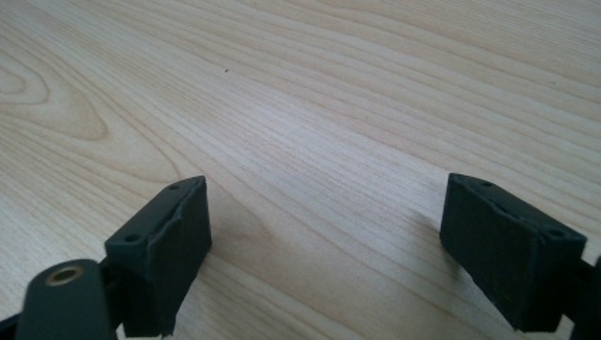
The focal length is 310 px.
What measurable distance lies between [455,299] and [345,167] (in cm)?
5.5

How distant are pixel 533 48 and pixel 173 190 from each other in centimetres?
17.4

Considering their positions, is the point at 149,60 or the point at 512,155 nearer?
the point at 512,155

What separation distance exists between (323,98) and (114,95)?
9.2cm

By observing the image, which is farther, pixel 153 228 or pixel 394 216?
pixel 394 216

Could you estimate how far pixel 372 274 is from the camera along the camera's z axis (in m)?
0.097

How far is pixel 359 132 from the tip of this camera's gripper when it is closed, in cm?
2.9

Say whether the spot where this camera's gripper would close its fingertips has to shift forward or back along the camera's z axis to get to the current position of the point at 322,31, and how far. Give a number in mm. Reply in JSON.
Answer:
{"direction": "forward", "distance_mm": 42}

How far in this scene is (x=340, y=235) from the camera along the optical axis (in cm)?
10.3

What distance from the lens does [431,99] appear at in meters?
0.132

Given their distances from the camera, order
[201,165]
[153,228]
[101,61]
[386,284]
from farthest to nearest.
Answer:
[101,61]
[201,165]
[386,284]
[153,228]

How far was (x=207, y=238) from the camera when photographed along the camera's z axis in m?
0.099

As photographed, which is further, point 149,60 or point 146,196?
point 149,60

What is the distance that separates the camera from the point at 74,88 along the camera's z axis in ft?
0.445

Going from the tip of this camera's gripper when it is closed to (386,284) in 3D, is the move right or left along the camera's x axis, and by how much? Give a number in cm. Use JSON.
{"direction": "right", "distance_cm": 1.8}

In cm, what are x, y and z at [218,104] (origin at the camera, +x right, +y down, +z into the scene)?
(-3.4, -2.8, 13.1)

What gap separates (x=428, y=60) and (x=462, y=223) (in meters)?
0.095

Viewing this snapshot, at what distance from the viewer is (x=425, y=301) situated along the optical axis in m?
0.093

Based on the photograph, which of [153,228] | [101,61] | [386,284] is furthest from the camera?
[101,61]

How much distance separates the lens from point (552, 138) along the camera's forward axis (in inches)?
4.81

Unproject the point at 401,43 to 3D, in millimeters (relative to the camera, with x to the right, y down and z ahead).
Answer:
(50, -62, 150)

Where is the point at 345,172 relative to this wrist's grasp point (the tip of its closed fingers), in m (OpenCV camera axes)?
(0.008, -0.006, 0.003)

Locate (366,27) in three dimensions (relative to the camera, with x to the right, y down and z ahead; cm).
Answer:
(3.4, -7.2, 15.6)

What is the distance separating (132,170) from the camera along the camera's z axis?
115mm

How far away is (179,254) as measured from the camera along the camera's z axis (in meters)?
0.068

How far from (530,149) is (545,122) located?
0.057 ft

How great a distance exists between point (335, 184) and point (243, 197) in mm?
33
